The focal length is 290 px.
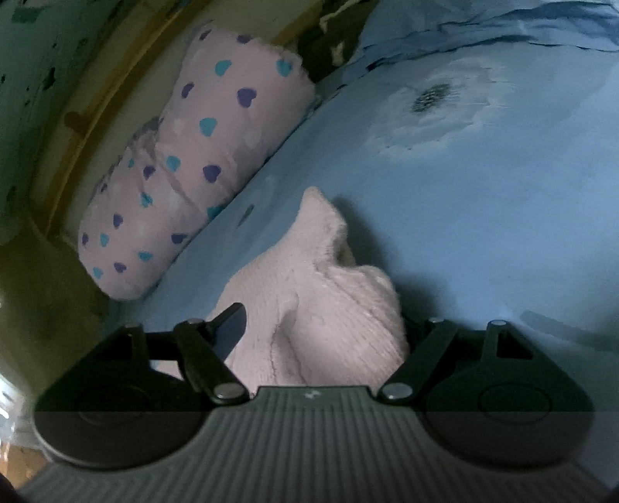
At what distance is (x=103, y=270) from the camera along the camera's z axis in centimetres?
68.8

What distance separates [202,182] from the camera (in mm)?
606

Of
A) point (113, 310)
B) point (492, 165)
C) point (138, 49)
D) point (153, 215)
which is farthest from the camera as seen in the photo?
point (113, 310)

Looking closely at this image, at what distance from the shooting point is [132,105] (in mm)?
976

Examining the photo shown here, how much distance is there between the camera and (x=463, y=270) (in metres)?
0.129

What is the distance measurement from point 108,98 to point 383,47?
3.560 ft

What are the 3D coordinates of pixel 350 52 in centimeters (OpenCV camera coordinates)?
(11.1, -58.8, 75.4)

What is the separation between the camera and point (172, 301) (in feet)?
1.764

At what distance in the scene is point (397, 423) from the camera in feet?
0.149

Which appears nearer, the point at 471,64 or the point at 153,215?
the point at 471,64

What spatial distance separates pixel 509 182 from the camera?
13.4 centimetres

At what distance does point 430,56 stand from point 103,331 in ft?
5.139

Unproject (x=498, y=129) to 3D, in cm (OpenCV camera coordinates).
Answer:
(12.9, -7.9, 16.3)

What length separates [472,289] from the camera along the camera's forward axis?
0.390 ft

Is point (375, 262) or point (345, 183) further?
point (345, 183)

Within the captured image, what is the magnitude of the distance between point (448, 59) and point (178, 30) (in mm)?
1112

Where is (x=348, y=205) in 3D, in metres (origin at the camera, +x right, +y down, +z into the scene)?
(0.030, -0.032, 0.253)

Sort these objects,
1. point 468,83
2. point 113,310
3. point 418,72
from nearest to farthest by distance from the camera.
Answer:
point 468,83 → point 418,72 → point 113,310

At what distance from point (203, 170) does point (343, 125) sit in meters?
0.342

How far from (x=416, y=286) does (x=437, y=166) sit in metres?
0.097

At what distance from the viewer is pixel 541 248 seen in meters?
0.101

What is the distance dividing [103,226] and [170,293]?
0.319 meters

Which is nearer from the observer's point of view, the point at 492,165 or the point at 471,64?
the point at 492,165
